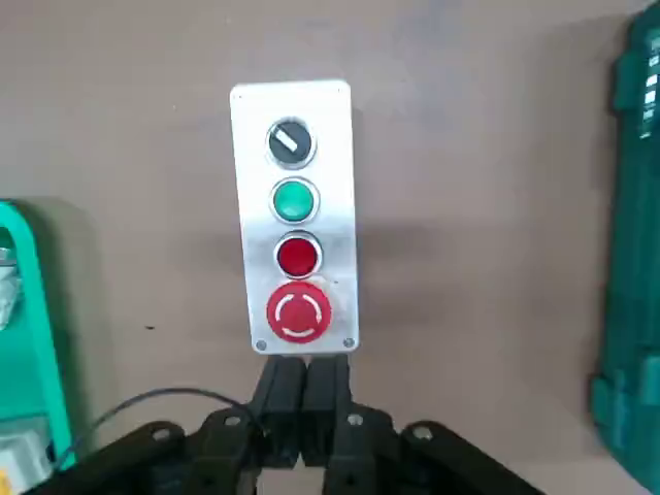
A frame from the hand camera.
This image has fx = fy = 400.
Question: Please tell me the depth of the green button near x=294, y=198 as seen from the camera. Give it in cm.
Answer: 23.3 cm, roughly.

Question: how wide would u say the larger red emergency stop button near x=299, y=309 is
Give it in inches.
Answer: 1.5 in wide.

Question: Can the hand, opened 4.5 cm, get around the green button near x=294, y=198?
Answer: yes

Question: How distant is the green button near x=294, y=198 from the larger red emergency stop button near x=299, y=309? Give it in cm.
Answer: approx 6.5 cm

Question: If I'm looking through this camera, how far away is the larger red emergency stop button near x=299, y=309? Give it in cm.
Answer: Looks like 23.6 cm.

